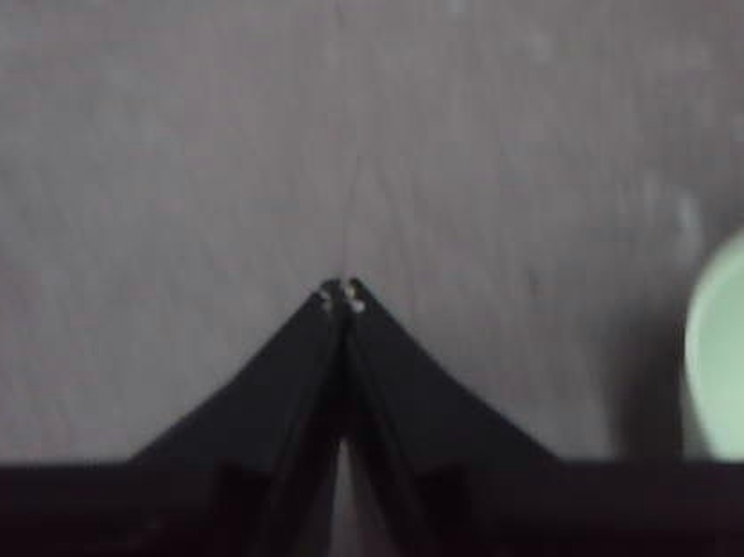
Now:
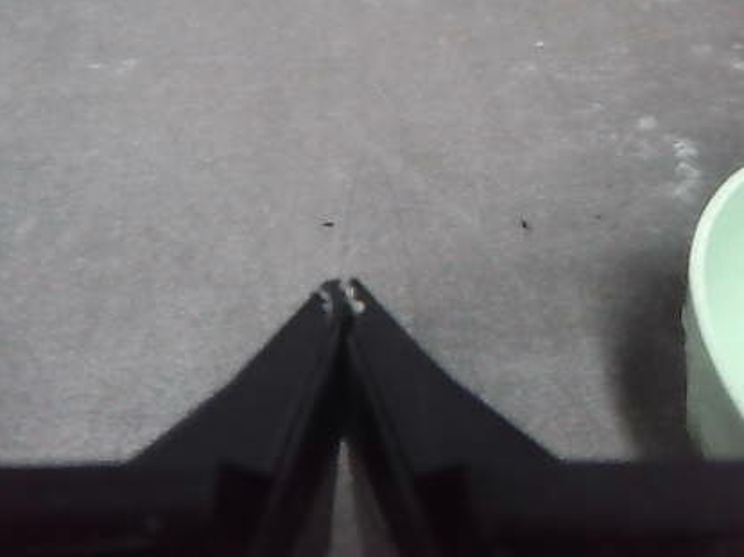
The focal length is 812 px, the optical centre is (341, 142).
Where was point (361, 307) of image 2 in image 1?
on the gripper
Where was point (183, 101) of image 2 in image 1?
[205, 156]
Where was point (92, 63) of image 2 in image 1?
[119, 119]
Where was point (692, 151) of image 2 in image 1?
[694, 211]
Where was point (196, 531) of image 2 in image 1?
on the gripper
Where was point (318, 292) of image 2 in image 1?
on the gripper
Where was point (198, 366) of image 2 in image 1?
hidden
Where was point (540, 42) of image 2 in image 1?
[548, 103]
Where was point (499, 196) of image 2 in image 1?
[506, 251]
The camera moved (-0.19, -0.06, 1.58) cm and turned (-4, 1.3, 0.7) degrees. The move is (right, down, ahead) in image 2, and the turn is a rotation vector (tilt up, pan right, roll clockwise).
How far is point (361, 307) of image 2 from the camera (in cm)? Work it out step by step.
Same point in image 1: it moves with the camera, so can't triangulate
Depth by eye ≈ 11.9 cm
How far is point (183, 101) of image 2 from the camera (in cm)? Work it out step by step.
Same point in image 1: (205, 156)
Lens distortion: small
With the camera's turn undone = (205, 156) rotated by (4, -1.3, -0.7) degrees = (186, 101)
Disparity in x = 186 - 183 = 3 px, too small to triangulate
Depth by eye ≈ 38.0 cm
